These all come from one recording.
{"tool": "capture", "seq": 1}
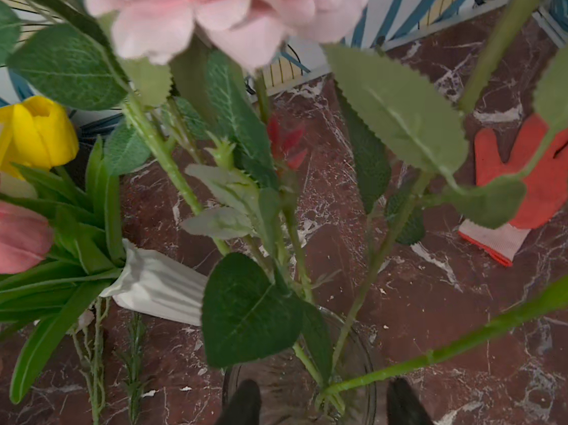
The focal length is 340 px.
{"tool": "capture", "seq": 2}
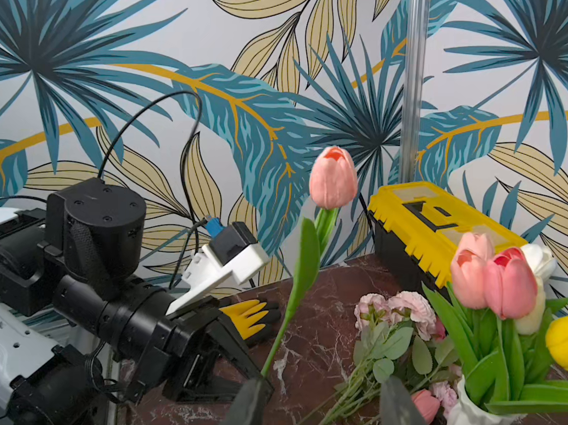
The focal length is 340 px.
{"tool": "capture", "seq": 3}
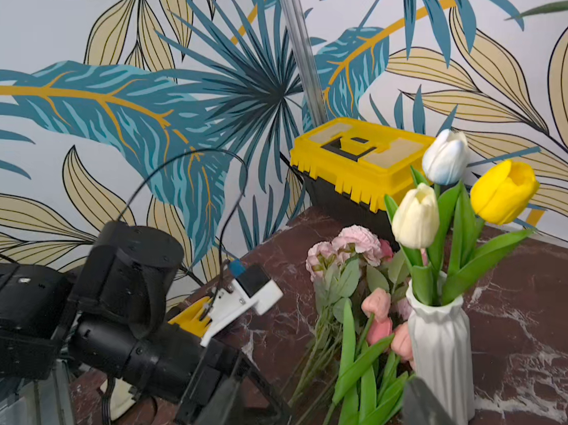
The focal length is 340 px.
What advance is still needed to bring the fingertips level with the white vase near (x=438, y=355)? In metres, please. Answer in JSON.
{"answer_m": 0.174}

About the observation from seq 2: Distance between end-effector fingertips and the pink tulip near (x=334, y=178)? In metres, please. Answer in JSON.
{"answer_m": 0.139}

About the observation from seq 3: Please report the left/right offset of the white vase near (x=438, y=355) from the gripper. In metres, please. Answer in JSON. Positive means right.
{"right_m": 0.114}

